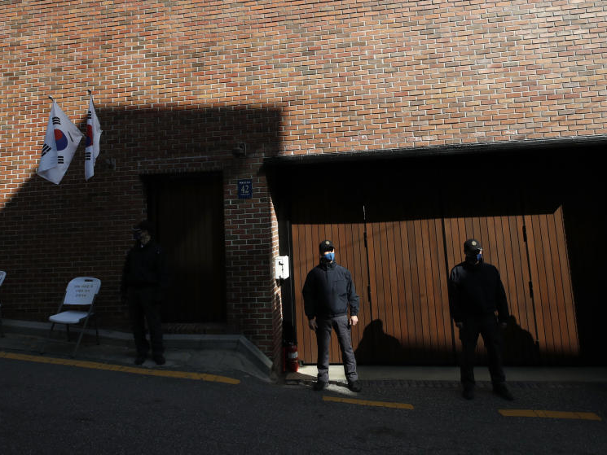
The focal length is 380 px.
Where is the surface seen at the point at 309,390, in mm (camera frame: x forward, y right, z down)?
(4604, 80, 1991)

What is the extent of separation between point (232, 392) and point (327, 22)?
208 inches

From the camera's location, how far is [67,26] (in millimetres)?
6330

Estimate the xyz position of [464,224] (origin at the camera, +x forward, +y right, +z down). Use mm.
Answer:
(5506, 2425, -48)

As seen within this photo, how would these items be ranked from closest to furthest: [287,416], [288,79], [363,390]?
[287,416] → [363,390] → [288,79]

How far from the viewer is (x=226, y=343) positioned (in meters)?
5.20

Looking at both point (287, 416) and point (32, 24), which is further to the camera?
point (32, 24)

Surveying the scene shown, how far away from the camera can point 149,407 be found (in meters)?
3.67

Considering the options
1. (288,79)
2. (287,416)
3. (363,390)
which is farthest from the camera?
(288,79)

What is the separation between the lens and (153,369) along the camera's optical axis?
187 inches

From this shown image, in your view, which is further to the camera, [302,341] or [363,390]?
[302,341]

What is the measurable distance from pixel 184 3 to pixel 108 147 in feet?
8.36

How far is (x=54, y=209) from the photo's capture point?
6016mm

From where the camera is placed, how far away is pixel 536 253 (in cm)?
531

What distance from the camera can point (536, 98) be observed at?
202 inches

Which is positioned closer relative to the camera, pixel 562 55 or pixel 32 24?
pixel 562 55

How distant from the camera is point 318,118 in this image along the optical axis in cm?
555

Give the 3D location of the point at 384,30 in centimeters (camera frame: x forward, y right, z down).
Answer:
(560, 124, -297)

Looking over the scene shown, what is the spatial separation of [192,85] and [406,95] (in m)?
3.22

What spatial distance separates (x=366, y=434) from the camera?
3320mm

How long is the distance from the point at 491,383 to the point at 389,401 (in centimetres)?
149

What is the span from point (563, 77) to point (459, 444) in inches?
198

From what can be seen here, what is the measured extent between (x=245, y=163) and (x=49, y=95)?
11.0 feet
